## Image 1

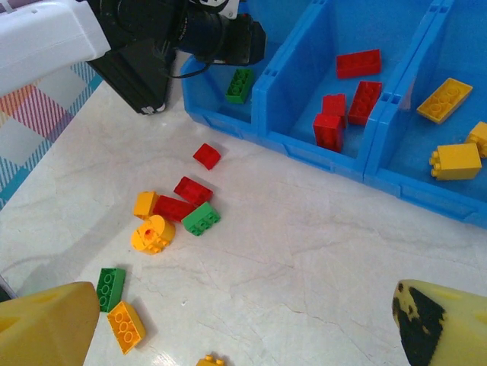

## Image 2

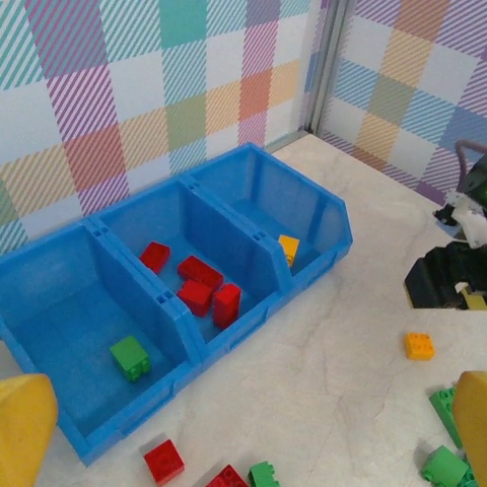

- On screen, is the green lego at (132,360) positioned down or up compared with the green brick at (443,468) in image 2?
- Up
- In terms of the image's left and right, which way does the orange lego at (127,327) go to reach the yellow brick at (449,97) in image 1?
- Right
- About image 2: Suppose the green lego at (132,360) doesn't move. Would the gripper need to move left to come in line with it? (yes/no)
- Yes
